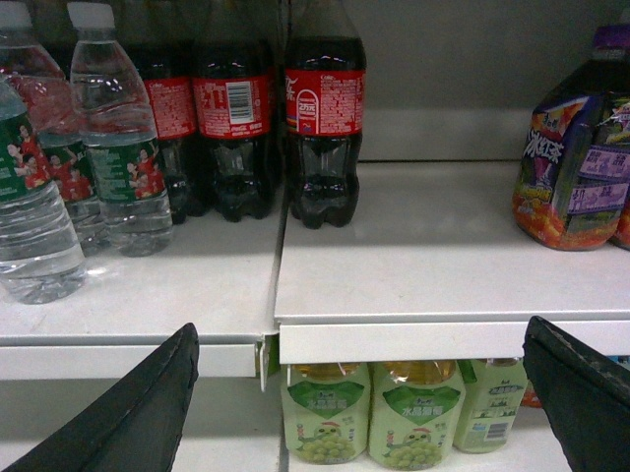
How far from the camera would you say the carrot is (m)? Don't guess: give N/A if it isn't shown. N/A
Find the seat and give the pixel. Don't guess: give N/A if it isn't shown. N/A
From the camera, how far is pixel column 407, row 223 (m)? Around 0.433 m.
Point to a purple drink pack. Don't guess: give N/A if it isn't shown. column 576, row 158
